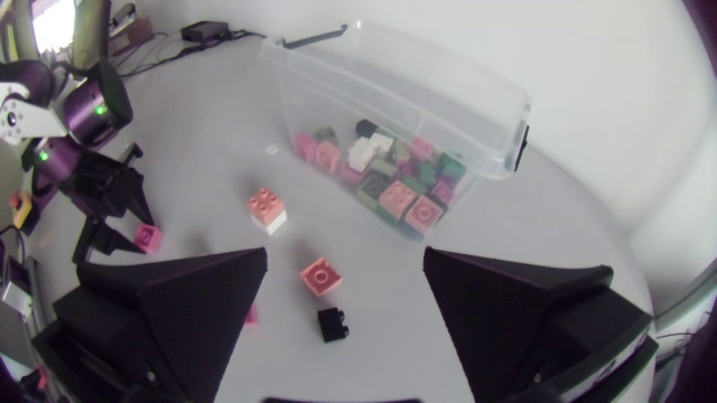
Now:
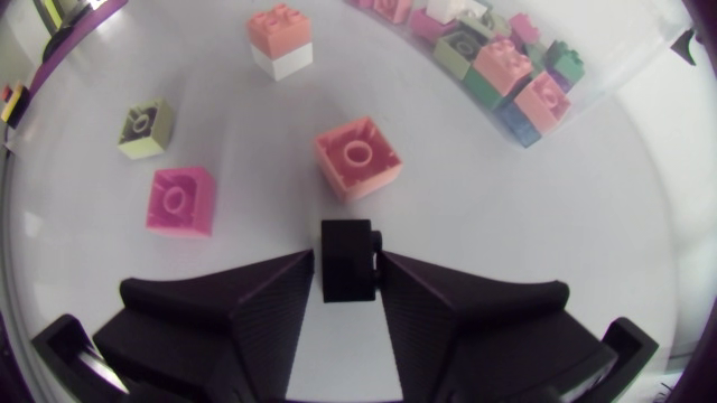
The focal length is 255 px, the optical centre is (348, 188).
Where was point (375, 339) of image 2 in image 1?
[348, 358]
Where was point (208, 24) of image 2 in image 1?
[207, 184]
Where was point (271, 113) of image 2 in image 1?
[272, 257]
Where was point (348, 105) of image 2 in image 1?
[312, 245]
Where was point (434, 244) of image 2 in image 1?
[368, 309]
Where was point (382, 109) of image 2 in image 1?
[330, 243]
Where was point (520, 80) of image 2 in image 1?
[405, 208]
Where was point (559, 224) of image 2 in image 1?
hidden
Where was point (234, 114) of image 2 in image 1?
hidden
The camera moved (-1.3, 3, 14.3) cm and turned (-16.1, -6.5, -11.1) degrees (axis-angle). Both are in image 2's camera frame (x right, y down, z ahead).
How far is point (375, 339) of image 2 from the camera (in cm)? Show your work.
Same point in image 1: (348, 358)
Lens distortion: too large to triangulate
Estimated depth ≈ 10.6 cm
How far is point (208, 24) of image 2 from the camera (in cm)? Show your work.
Same point in image 1: (207, 184)
Lens distortion: too large to triangulate
Estimated depth ≈ 18.7 cm
